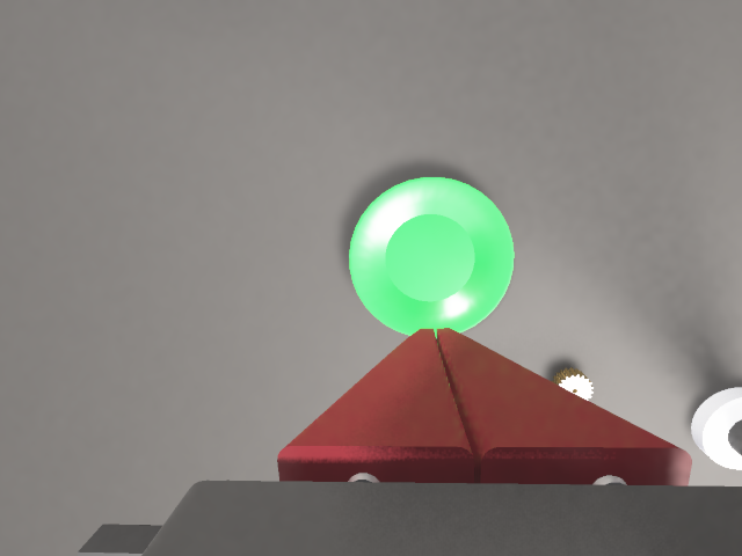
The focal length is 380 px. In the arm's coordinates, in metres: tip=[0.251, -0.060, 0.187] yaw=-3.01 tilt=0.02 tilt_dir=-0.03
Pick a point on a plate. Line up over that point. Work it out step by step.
Plate: at (431, 256)
Where the gripper would land: (421, 244)
Error right in the image ≈ 0.010 m
Error up in the image ≈ -0.012 m
Image right, in the arm's axes = (cos(yaw), sin(yaw)) = (cos(-3.01), sin(-3.01)) = (-0.991, -0.131)
Image up, in the arm's axes = (-sin(yaw), cos(yaw)) = (0.131, -0.991)
Move = error right · image right + error up · image up = 0.010 · (-0.991, -0.131) + (-0.012) · (0.131, -0.991) = (-0.011, 0.011) m
Goal = tip + move = (0.251, -0.060) + (-0.011, 0.011) = (0.240, -0.049) m
Distance to move = √((-0.011)² + 0.011²) = 0.016 m
Lined up to begin with (within 0.02 m)? 0.016 < 0.02, so yes
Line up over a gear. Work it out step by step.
Gear: at (574, 382)
Where the gripper would land: (421, 244)
Error right in the image ≈ 0.160 m
Error up in the image ≈ -0.150 m
Image right, in the arm's axes = (cos(yaw), sin(yaw)) = (cos(-3.01), sin(-3.01)) = (-0.991, -0.131)
Image up, in the arm's axes = (-sin(yaw), cos(yaw)) = (0.131, -0.991)
Move = error right · image right + error up · image up = 0.160 · (-0.991, -0.131) + (-0.150) · (0.131, -0.991) = (-0.178, 0.128) m
Goal = tip + move = (0.251, -0.060) + (-0.178, 0.128) = (0.073, 0.068) m
Distance to move = √((-0.178)² + 0.128²) = 0.219 m
Lined up to begin with (within 0.02 m)? 0.219 ≥ 0.02, so no
